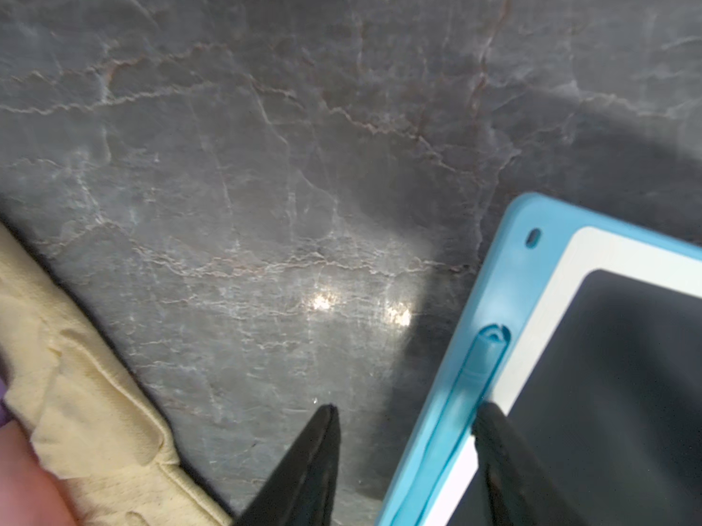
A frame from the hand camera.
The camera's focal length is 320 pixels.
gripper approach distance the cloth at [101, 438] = 3.2 centimeters.
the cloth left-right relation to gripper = Left.
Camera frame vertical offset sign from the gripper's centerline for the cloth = Down.
